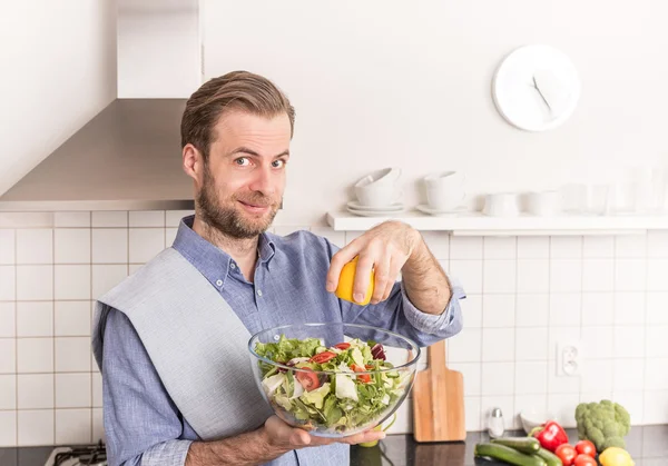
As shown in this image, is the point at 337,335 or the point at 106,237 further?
the point at 106,237

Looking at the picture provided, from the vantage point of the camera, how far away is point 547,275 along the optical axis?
2557 mm

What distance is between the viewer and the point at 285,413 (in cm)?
123

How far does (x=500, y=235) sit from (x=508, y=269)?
19cm

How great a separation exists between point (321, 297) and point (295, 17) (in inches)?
43.4

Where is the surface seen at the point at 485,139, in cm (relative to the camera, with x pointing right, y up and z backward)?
(47, 29, -252)

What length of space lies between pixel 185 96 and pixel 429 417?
119cm

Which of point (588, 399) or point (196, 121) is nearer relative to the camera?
point (196, 121)

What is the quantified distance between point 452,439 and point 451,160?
0.86 metres

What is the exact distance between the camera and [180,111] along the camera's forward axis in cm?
209

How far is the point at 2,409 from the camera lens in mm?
2387

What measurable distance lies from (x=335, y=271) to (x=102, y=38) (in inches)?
56.5

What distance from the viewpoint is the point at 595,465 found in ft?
7.25

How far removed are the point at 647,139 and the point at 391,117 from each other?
2.76 feet

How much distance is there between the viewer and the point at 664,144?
8.55 ft

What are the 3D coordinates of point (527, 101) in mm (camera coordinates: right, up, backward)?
(602, 409, -2518)

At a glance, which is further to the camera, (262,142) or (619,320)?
(619,320)

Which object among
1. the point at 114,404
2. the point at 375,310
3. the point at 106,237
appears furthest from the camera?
the point at 106,237

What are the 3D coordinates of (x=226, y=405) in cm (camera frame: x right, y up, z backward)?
(-19, -31, -143)

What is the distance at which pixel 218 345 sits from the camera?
4.75 feet

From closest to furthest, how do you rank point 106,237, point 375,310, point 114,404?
point 114,404 → point 375,310 → point 106,237

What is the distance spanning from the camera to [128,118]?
210 cm

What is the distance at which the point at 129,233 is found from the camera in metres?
2.39
